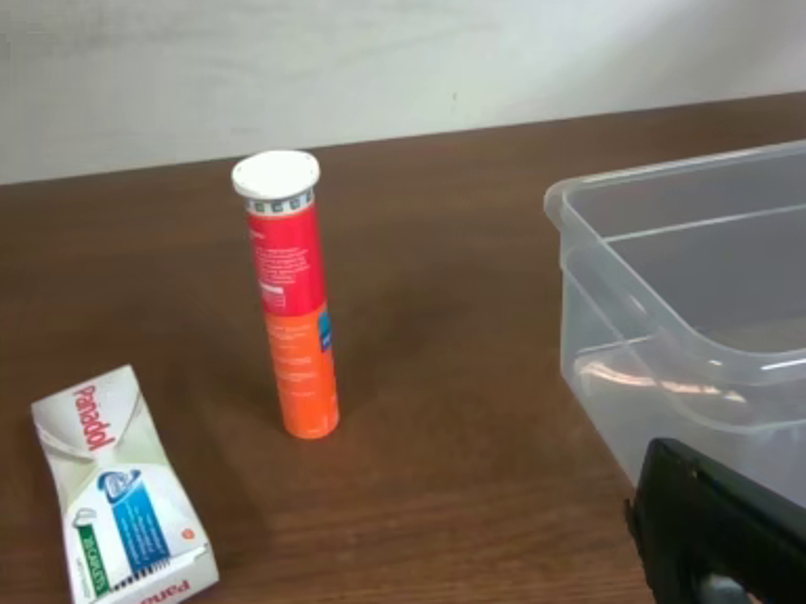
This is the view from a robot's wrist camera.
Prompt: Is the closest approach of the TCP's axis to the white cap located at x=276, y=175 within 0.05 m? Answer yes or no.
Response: Yes

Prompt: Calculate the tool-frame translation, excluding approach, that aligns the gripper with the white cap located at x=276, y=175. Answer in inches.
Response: Left by 0.6 in, then down by 0.9 in

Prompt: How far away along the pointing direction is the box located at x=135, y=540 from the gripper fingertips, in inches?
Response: ~4.1 in

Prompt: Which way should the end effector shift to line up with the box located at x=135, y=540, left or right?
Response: Left

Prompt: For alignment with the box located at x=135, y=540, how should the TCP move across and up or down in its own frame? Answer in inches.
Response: Left by 2.5 in, then down by 5.4 in

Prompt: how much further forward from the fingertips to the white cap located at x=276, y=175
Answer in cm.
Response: ~18.0 cm

